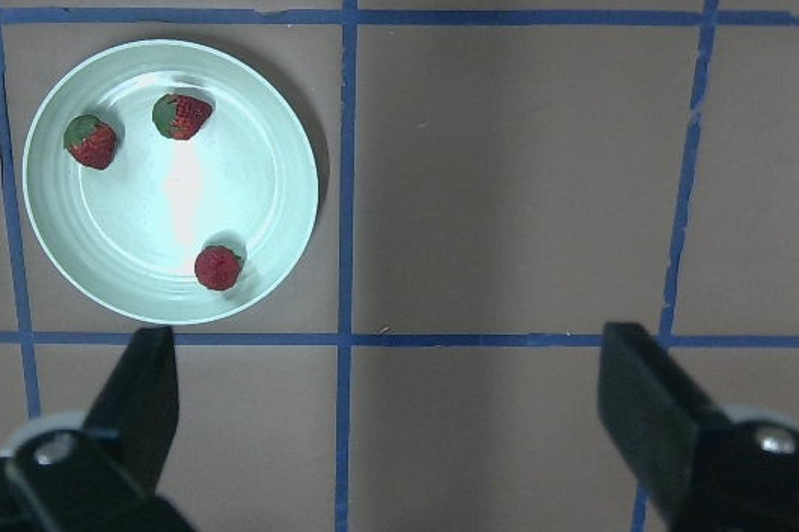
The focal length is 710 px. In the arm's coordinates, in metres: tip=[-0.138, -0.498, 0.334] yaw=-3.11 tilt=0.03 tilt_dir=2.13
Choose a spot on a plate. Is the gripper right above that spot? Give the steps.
Plate: at (130, 231)
Where the gripper would land: (357, 113)
Error right in the image ≈ -0.161 m
Error up in the image ≈ -0.080 m
Image right, in the arm's axes = (cos(yaw), sin(yaw)) = (cos(-3.11), sin(-3.11)) = (-1.000, -0.032)
Image up, in the arm's axes = (-sin(yaw), cos(yaw)) = (0.032, -1.000)
Move = error right * image right + error up * image up = -0.161 * (-1.000, -0.032) + (-0.080) * (0.032, -1.000) = (0.158, 0.085) m
Target = tip + move = (-0.138, -0.498) + (0.158, 0.085) = (0.020, -0.413) m
Length of the move = sqrt(0.158^2 + 0.085^2) = 0.179 m
Lined up (within 0.02 m)? 0.179 >= 0.02, so no
